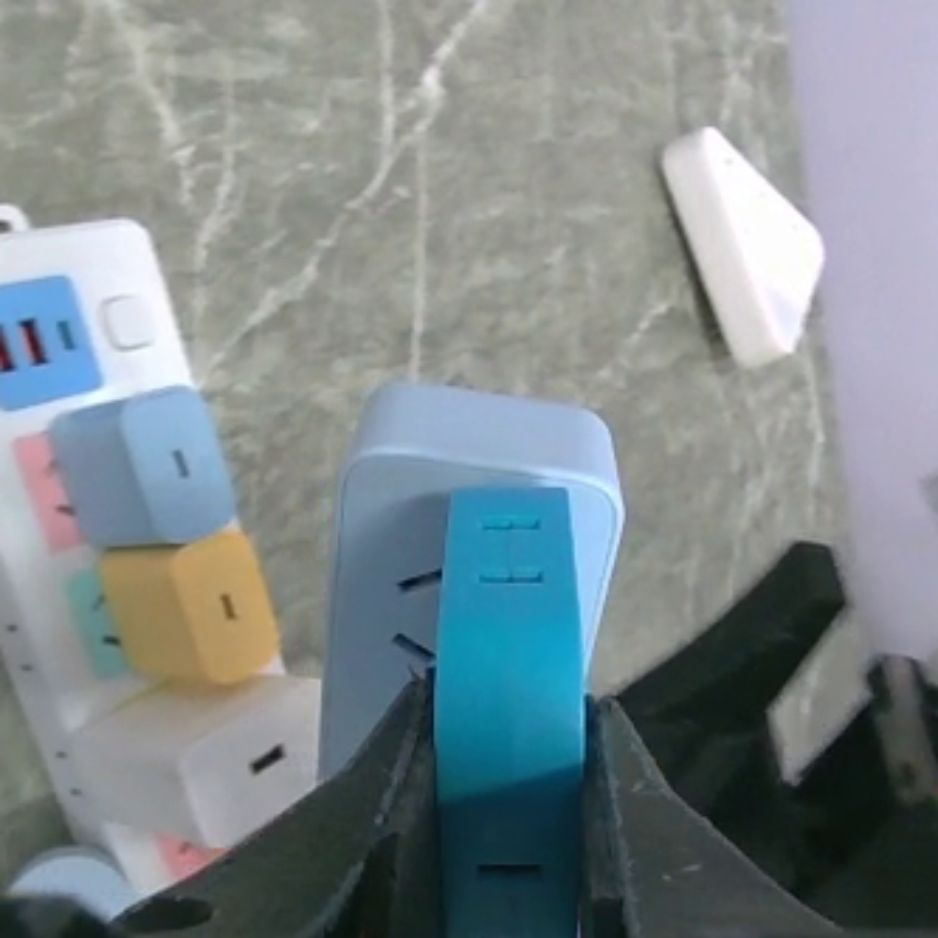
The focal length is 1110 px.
Which side, right or left, should the arm veer to avoid clipping the white plug at (209, 761)?

Right.

Suppose the wrist-camera picture is spun 180 degrees. Of the flat bright blue plug at (514, 747) or the blue-grey plug at (139, 466), which ends up closer to the image's bottom?

The blue-grey plug.

To approach the flat bright blue plug at (514, 747) from the side away from the white triangular block at (745, 240), do I come in from the right or left, in the camera view?

Left.

Taking image rows numbered from the bottom, is the row of the flat bright blue plug at (514, 747) minus the row of the white triangular block at (745, 240) negative or positive?

Negative.

Should a gripper that must stay clear of the white triangular block at (745, 240) avoid moving left from the flat bright blue plug at (514, 747), as seen by the camera?

No.

Would a stick that only spans the distance from the camera to the flat bright blue plug at (514, 747) be long enough to touch the white plug at (209, 761) from the camera?

No.

